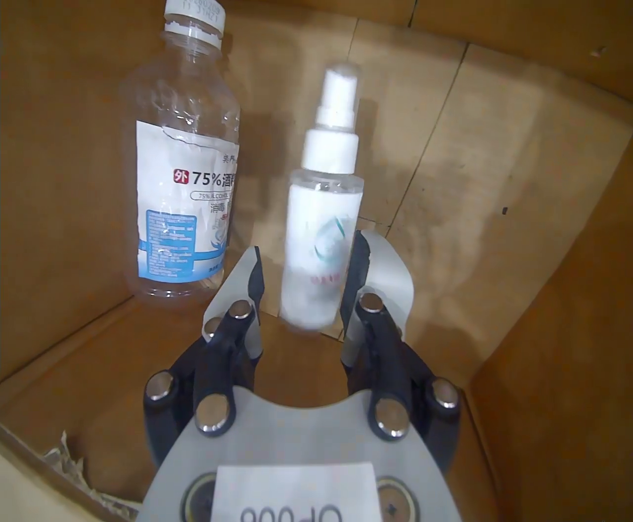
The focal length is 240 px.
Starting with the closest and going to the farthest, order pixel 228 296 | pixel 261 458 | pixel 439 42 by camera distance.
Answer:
pixel 261 458 < pixel 228 296 < pixel 439 42

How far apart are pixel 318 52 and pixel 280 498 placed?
7.50 inches

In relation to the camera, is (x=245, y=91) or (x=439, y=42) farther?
(x=245, y=91)

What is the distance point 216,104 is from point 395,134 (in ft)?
0.343

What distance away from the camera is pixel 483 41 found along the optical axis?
0.109 meters

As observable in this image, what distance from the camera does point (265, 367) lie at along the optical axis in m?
0.170

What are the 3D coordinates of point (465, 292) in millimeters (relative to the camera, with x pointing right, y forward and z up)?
(115, 166, -28)

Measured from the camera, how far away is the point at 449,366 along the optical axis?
0.191 meters

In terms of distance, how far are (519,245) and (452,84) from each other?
4.25 inches

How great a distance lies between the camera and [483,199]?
14.1cm

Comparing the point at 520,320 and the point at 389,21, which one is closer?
the point at 389,21

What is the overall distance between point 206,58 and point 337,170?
3.85 inches

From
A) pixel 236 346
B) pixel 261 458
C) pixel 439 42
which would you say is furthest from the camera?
pixel 439 42

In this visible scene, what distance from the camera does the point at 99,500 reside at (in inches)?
3.42

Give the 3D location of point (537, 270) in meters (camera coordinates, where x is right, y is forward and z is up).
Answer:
(0.155, 0.148, -0.011)

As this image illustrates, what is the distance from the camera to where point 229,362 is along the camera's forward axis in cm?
7.1

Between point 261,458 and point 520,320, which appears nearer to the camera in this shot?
point 261,458

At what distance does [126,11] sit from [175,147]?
0.063 metres

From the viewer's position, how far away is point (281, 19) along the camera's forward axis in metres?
0.131

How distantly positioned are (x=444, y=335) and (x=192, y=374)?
18.3 cm

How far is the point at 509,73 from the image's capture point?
0.115m

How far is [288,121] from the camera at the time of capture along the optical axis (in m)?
0.154

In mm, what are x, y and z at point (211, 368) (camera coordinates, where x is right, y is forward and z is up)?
(-27, 68, -33)
